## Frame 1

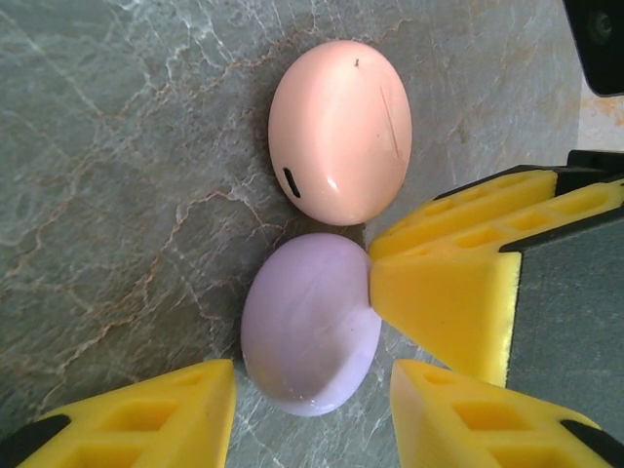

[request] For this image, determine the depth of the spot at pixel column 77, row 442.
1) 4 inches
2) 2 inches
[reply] 2
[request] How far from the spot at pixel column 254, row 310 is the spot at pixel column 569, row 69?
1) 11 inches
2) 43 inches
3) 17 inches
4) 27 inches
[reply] 3
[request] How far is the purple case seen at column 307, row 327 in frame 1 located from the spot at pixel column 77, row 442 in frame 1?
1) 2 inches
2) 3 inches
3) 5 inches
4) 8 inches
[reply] 1
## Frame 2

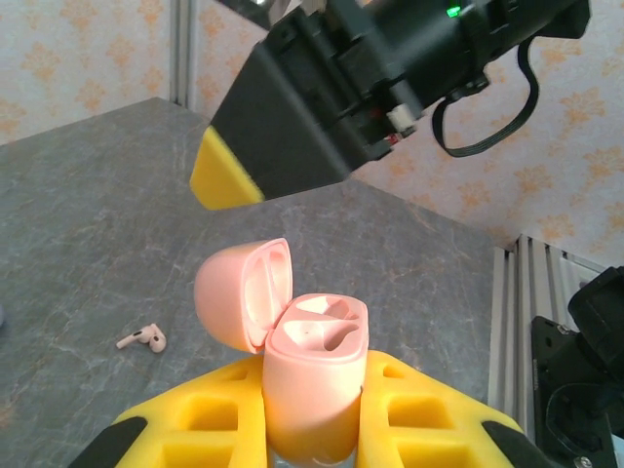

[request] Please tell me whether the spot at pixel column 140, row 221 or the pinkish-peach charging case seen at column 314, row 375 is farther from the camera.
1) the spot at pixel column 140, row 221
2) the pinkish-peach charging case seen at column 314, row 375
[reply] 1
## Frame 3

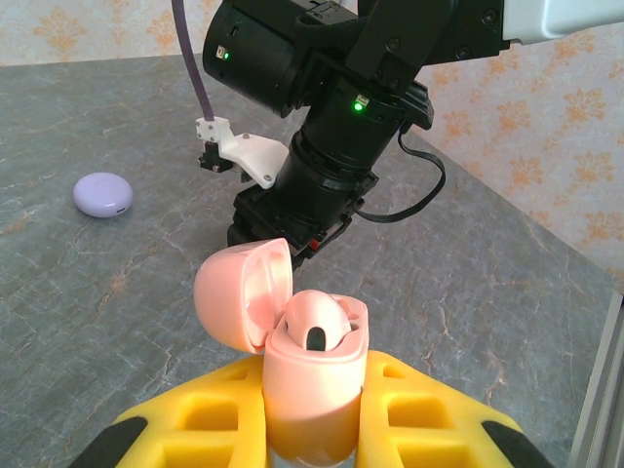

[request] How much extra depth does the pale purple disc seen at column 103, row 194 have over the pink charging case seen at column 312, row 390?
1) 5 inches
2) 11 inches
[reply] 2
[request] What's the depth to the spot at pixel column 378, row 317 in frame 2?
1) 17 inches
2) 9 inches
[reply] 1
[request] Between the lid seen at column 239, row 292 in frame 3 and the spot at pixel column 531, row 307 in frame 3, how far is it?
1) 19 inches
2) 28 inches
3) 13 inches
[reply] 1
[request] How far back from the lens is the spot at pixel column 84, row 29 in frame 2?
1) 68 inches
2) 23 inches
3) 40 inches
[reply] 2
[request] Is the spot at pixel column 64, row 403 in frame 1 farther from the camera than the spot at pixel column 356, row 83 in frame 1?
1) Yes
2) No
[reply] 2
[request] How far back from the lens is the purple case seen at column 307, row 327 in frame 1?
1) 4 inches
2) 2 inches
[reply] 1
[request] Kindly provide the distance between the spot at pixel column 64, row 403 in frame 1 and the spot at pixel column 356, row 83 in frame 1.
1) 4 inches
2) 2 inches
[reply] 1
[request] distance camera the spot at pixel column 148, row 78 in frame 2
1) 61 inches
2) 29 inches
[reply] 2
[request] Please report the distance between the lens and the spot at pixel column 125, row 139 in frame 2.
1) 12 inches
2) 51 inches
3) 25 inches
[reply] 3
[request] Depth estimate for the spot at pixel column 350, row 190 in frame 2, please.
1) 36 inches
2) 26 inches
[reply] 2
